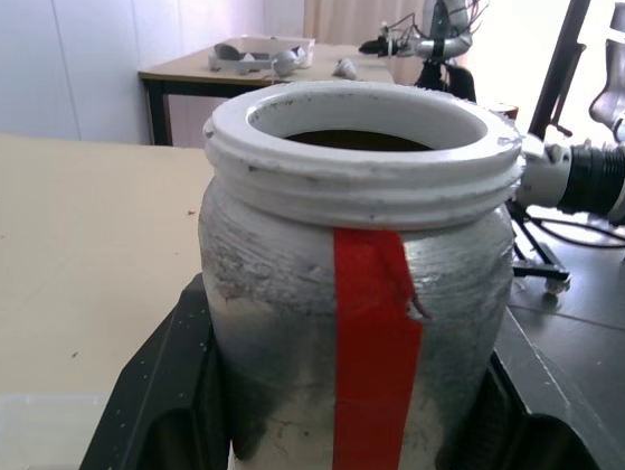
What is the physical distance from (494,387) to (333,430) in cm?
2.3

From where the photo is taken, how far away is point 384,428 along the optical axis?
0.060 m

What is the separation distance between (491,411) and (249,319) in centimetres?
3.7

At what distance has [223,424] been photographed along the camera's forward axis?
2.71 inches

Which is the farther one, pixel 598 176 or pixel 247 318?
pixel 598 176

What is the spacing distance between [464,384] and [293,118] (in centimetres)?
4.7

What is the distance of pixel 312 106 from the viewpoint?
70 millimetres

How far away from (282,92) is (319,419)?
0.158 feet

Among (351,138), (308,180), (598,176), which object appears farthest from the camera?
(598,176)

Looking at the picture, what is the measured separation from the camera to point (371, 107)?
0.071 m

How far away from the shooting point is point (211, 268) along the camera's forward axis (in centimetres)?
6.1

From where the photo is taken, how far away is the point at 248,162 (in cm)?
5.3

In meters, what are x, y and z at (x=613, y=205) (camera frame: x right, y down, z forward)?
(0.238, -0.023, 0.355)

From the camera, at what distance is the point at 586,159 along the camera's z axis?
353 millimetres

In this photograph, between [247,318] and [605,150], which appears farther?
[605,150]

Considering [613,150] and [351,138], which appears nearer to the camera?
[351,138]

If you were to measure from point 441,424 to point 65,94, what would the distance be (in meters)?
1.021

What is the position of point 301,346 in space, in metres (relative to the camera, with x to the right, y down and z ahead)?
(-0.001, 0.014, 0.056)

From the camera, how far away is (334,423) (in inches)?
2.35

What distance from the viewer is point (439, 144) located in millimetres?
68

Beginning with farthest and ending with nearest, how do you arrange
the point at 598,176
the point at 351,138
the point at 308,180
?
1. the point at 598,176
2. the point at 351,138
3. the point at 308,180

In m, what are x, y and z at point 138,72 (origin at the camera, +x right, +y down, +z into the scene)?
(-0.432, -0.404, 1.087)
